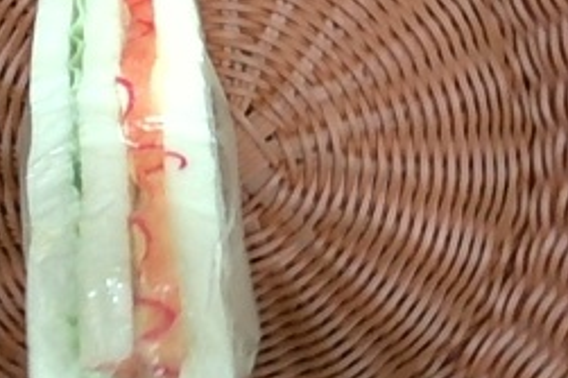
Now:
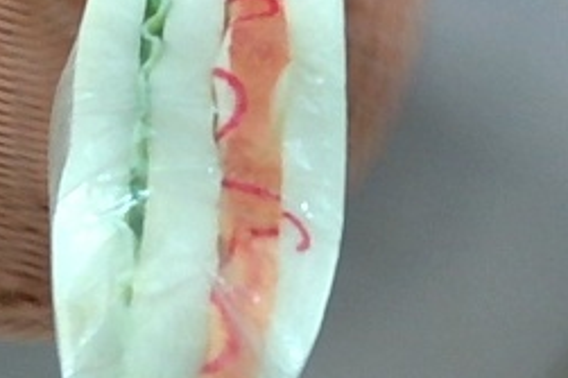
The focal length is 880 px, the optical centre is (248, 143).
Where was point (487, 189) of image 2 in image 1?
out of view
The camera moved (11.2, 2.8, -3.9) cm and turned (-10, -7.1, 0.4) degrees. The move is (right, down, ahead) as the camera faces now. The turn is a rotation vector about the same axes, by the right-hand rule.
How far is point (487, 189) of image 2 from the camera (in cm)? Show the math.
Match in image 1: out of view, so can't triangulate
Depth ≈ 36.4 cm
